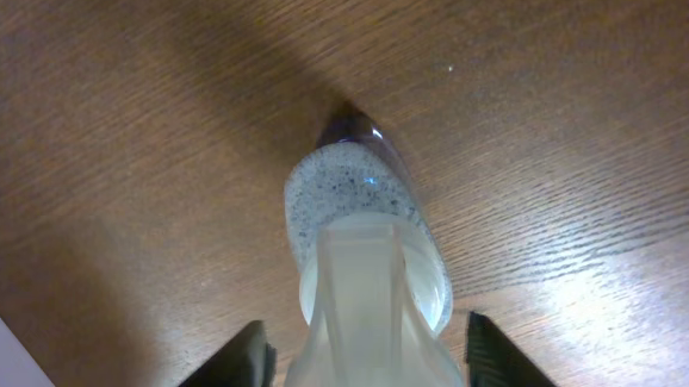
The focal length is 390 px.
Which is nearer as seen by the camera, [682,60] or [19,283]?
[682,60]

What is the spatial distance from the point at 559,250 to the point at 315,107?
17.0 cm

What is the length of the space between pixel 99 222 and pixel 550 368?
313 millimetres

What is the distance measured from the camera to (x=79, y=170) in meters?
0.24

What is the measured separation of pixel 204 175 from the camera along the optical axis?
23.2cm

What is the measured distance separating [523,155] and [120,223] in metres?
0.25

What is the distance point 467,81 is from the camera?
0.21 m

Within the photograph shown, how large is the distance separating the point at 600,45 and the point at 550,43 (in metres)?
0.03

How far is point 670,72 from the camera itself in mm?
198

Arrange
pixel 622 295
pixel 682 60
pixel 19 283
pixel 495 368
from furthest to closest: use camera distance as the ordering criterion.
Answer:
pixel 19 283
pixel 622 295
pixel 682 60
pixel 495 368

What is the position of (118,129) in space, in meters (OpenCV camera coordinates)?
(-0.132, -0.037, 0.227)

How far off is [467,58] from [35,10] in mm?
233

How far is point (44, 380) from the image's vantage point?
0.933 ft

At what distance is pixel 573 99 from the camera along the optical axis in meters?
0.20

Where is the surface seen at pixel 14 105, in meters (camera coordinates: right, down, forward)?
(-0.191, -0.051, 0.226)

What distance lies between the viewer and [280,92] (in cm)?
21.4

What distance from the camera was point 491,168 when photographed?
0.22 metres

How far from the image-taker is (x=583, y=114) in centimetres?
20.7

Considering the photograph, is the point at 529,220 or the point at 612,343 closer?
the point at 529,220

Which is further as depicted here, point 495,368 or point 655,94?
point 655,94

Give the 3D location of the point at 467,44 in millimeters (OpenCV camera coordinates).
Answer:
(64, -78, 201)

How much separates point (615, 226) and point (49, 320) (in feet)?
1.24

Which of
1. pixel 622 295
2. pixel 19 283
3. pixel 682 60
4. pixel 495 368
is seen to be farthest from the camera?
pixel 19 283
